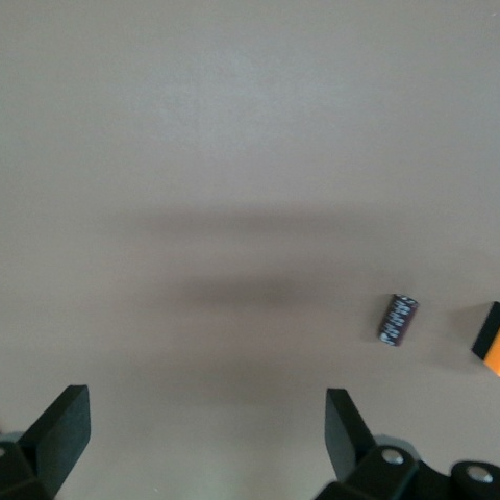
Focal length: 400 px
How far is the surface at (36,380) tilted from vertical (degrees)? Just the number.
90

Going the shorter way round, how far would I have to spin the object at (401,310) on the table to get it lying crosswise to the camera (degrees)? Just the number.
69

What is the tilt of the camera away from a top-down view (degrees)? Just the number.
14

